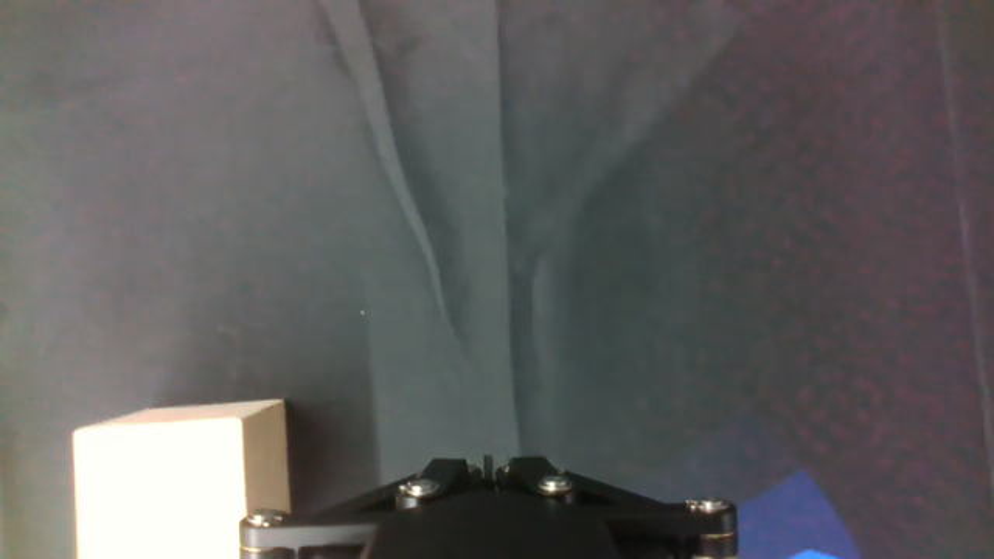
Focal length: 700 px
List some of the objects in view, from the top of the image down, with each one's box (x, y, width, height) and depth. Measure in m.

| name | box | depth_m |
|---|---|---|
| wooden block | [73, 401, 217, 158] | 0.247 |
| blue object | [739, 472, 120, 87] | 0.309 |

